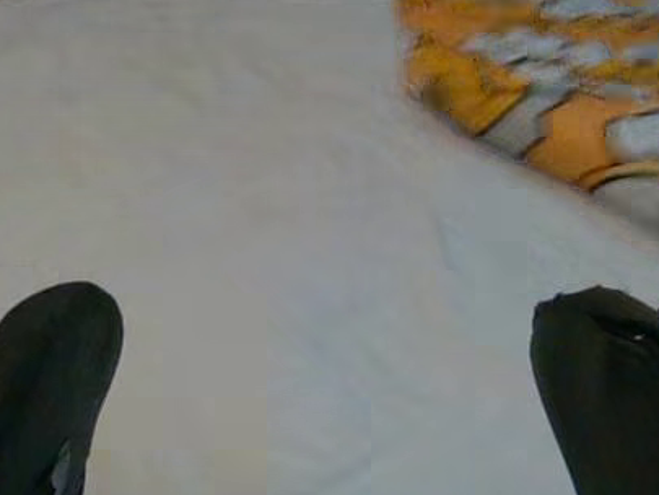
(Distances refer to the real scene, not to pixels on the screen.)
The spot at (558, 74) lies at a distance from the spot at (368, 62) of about 23.1 centimetres.
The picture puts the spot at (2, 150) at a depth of 64.0 centimetres.
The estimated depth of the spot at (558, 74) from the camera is 83.4 centimetres.
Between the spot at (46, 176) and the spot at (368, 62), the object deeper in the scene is the spot at (368, 62).
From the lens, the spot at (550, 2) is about 111.6 centimetres away.
